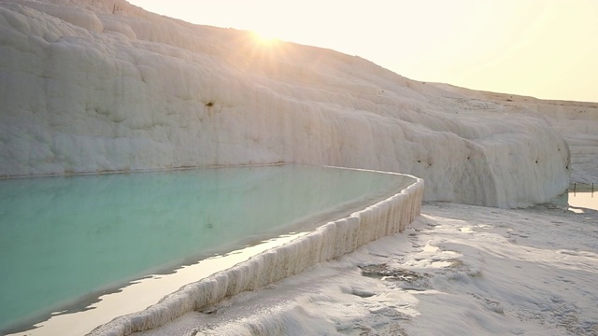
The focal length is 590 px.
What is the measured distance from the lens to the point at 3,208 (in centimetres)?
544

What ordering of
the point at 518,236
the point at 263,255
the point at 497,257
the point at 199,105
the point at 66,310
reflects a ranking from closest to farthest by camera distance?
the point at 66,310
the point at 263,255
the point at 497,257
the point at 518,236
the point at 199,105

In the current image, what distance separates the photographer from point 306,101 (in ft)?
47.6

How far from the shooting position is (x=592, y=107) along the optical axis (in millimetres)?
45375

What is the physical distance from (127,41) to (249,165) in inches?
130

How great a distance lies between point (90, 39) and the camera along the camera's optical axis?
10172 mm

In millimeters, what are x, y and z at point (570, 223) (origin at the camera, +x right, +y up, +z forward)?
(4987, -1021, 10859)

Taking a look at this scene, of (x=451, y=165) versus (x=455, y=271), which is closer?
(x=455, y=271)

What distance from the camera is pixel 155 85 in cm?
1064

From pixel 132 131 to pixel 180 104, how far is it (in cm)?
123

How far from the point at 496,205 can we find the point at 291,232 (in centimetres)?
1215

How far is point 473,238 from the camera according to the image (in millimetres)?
6621

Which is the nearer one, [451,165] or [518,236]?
[518,236]

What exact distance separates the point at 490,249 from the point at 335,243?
2.16m

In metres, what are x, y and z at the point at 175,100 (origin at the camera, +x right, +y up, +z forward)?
(-2.28, 1.25, 10.89)

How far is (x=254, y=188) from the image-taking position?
26.0 ft

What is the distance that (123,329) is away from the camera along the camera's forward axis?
103 inches

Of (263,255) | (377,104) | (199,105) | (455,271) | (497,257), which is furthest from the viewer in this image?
(377,104)

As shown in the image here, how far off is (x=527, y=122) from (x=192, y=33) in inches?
460

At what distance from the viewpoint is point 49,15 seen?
1106 cm

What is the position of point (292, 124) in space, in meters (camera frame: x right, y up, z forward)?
(-0.13, 0.96, 13.07)

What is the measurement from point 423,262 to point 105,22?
1032cm

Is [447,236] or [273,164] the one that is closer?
[447,236]
